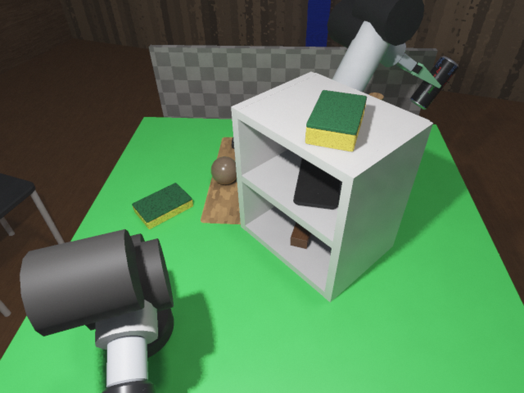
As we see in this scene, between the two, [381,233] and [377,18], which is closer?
[381,233]

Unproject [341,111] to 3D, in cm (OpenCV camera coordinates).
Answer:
(11.4, -12.1, 54.5)

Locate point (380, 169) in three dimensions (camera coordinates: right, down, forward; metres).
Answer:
(0.165, -0.038, 0.530)

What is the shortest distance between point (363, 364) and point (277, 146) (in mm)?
410

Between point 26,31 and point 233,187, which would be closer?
point 233,187

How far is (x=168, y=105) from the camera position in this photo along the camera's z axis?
135.0 cm

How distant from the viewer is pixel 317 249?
75.2cm

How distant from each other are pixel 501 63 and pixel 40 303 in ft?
11.461

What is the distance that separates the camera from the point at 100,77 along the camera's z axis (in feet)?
11.619

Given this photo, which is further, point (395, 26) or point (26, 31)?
point (26, 31)

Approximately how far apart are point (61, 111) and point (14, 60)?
1.210 meters

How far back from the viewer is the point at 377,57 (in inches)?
32.40

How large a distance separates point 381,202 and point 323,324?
0.755 ft

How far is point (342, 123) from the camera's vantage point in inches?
20.56

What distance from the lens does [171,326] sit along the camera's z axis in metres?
0.634

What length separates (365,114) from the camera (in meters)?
0.604

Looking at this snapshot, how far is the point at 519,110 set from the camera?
9.758ft
